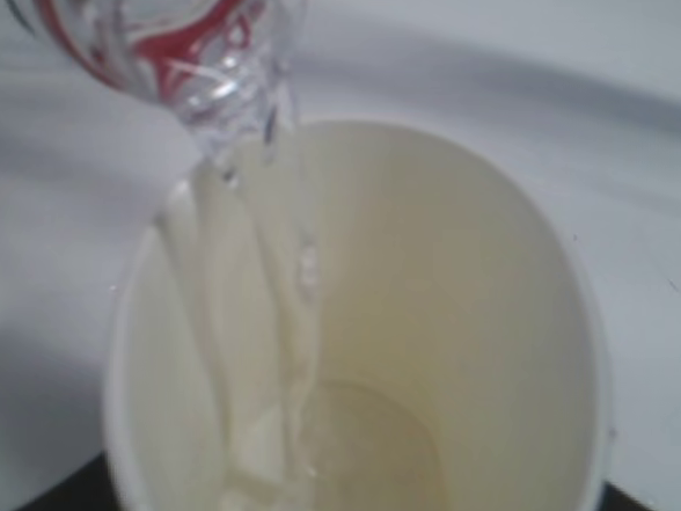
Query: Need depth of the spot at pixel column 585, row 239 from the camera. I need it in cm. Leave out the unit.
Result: 27.4
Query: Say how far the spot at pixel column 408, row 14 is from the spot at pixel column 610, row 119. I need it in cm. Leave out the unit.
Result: 14.7
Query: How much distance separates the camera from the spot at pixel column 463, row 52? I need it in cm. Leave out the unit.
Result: 36.7
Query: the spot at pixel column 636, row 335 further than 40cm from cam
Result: no
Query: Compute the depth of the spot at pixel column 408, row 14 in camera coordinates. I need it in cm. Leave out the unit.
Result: 38.1
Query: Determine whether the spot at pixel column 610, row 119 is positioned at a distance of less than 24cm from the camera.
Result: no
